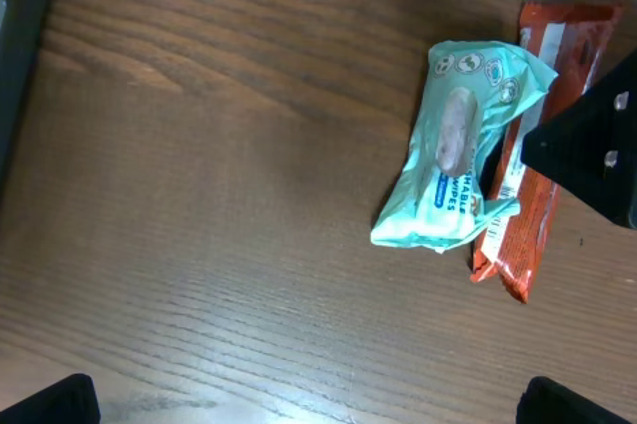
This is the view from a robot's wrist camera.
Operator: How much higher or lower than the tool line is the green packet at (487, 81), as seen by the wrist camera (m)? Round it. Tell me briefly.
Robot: 0.05 metres up in the tool frame.
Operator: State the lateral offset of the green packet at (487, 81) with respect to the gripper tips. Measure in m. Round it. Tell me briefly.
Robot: Maybe 0.09 metres to the right.
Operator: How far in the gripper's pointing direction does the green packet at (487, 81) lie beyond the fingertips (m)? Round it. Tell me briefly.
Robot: Close to 0.17 metres.
